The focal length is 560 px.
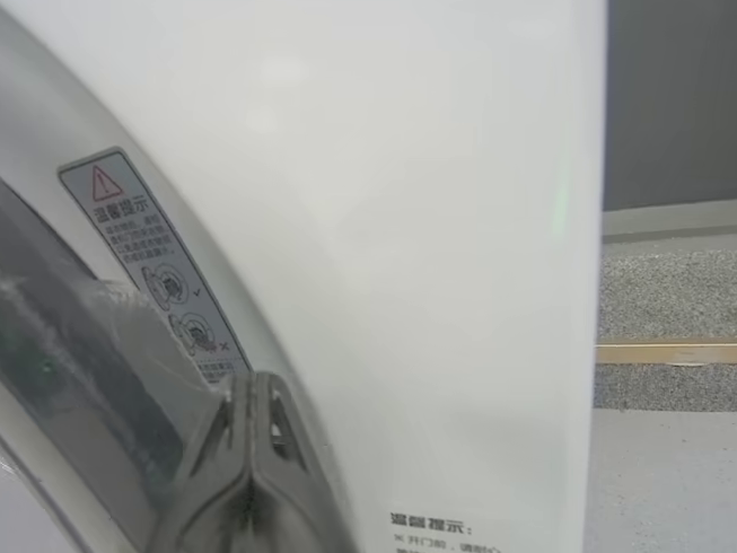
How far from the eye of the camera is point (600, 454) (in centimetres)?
86.0

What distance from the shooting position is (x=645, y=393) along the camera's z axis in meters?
0.92

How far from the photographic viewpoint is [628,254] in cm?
115.7

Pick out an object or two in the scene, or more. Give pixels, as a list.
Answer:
- warning label [155,253]

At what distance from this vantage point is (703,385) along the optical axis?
89.9 centimetres

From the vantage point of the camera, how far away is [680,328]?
36.33 inches

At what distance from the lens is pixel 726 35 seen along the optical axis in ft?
3.40

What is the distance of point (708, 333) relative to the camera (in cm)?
90.2

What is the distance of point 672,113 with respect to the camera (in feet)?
3.59
